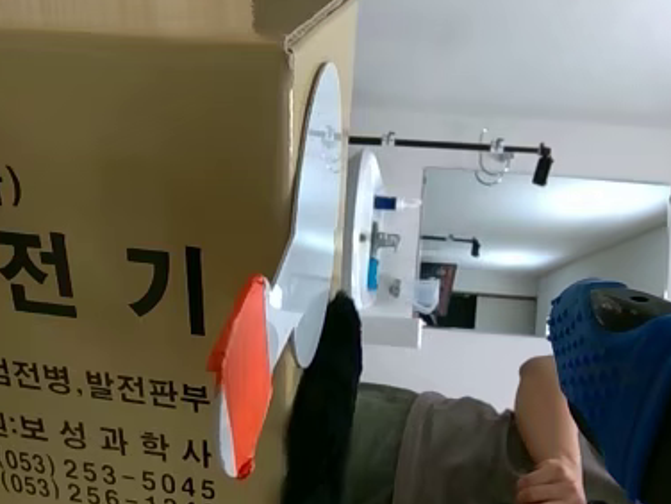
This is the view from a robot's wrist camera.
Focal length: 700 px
Operator: Nearer to camera: the spot at 261,476, or the spot at 357,102?
Robot: spot at 261,476
Operator: Compute the norm of the vector from the spot at 261,476 to the spot at 8,306. Report lengths in m. Just the number.
Robot: 0.07
Operator: Need depth of the spot at 8,306 from the camera. Report lengths in m. Just the number.
Robot: 0.15
Operator: what depth is the spot at 629,109 at
Report lengths in m. Just the number.
Robot: 2.34
